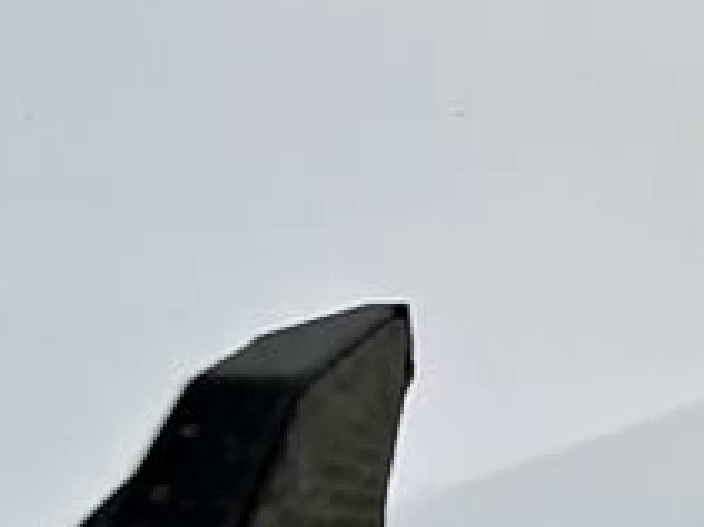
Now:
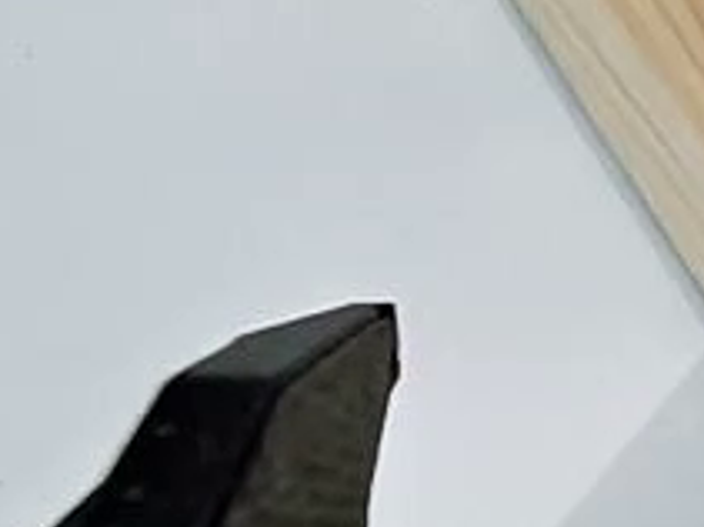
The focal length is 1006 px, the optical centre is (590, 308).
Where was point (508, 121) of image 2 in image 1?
[507, 272]
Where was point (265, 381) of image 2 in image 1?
on the gripper
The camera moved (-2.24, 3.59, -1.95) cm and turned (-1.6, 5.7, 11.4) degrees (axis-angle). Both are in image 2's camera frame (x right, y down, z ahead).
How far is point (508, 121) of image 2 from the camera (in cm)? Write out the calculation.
Same point in image 1: (507, 272)
Lens distortion: small
Corrected for the turn = (507, 272) rotated by (1.6, -5.7, -11.4) degrees = (397, 271)
Shift in y = 271 - 121 = 150 px
Pixels from centre = 271 - 308 = -37 px
Depth = (focal length × move down - pixels from centre × move ahead) / shift = (1006 × 3.59 - (-37) × (-1.95)) / 150 = (3611.54 - 72.15) / 150 = 3539.39 / 150 = 23.6 cm
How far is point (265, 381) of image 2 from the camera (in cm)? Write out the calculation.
Same point in image 1: it moves with the camera, so can't triangulate
Depth ≈ 7.5 cm
